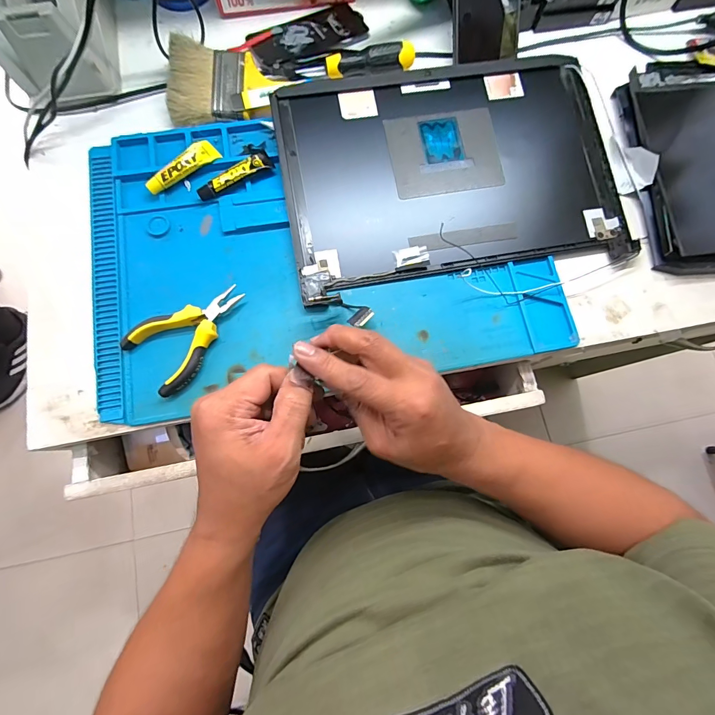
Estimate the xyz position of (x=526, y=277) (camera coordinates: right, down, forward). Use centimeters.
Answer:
(18.1, -8.6, 39.0)

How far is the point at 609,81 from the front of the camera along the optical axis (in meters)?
0.458

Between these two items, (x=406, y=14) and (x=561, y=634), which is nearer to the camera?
(x=561, y=634)

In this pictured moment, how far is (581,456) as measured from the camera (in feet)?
1.117

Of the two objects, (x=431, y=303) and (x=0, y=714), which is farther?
(x=0, y=714)

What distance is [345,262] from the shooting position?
385 millimetres

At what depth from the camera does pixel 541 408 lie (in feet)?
3.609

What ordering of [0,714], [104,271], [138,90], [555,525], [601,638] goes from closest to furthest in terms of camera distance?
[601,638]
[555,525]
[104,271]
[138,90]
[0,714]

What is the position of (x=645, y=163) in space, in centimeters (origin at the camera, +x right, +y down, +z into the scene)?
(31.8, -21.4, 40.2)

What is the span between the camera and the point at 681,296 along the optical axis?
39.4 centimetres

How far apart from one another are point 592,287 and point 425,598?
349 millimetres

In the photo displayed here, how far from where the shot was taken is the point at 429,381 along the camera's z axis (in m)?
0.263

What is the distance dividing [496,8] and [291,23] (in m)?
0.246

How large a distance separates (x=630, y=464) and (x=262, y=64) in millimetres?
1182

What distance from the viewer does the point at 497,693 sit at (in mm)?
192

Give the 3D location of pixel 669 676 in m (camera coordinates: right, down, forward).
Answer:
(0.153, 0.156, 0.178)

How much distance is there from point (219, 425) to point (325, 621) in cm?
16.7

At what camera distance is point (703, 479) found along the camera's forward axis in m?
1.025

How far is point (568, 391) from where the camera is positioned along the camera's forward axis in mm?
1107

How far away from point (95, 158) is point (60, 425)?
28.7cm

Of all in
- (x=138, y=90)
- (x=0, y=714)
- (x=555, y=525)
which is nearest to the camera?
(x=555, y=525)

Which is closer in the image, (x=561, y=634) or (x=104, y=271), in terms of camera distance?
(x=561, y=634)

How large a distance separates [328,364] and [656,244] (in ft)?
1.297
